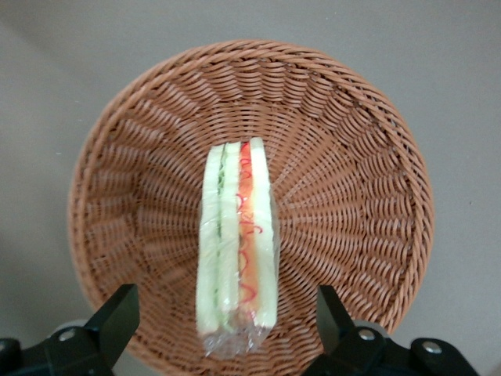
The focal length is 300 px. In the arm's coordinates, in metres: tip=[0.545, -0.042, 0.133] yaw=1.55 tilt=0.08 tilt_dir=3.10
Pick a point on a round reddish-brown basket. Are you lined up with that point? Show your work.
Round reddish-brown basket: at (352, 180)
Going straight down, the gripper lands at: (232, 277)
Gap right in the picture ≈ 0.105 m
Gap up in the picture ≈ 0.052 m
Picture right, in the arm's axes = (cos(yaw), sin(yaw)) = (cos(1.55), sin(1.55)) = (0.021, 1.000)
Picture up, in the arm's axes = (-sin(yaw), cos(yaw)) = (-1.000, 0.021)
Move = gap right × picture right + gap up × picture up = 0.105 × (0.021, 1.000) + 0.052 × (-1.000, 0.021) = (-0.050, 0.106) m
Goal = tip + move = (0.545, -0.042) + (-0.050, 0.106) = (0.495, 0.064) m
Distance to move = √((-0.050)² + 0.106²) = 0.117 m
Lined up (within 0.02 m)? 0.117 ≥ 0.02, so no
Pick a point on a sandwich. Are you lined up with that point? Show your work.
Sandwich: at (236, 247)
Going straight down, the gripper lands at: (232, 277)
Gap right in the picture ≈ 0.003 m
Gap up in the picture ≈ 0.014 m
Picture right, in the arm's axes = (cos(yaw), sin(yaw)) = (cos(1.55), sin(1.55)) = (0.021, 1.000)
Picture up, in the arm's axes = (-sin(yaw), cos(yaw)) = (-1.000, 0.021)
Move = gap right × picture right + gap up × picture up = 0.003 × (0.021, 1.000) + 0.014 × (-1.000, 0.021) = (-0.014, 0.003) m
Goal = tip + move = (0.545, -0.042) + (-0.014, 0.003) = (0.531, -0.039) m
Distance to move = √((-0.014)² + 0.003²) = 0.014 m
Lined up (within 0.02 m)? 0.014 < 0.02, so yes
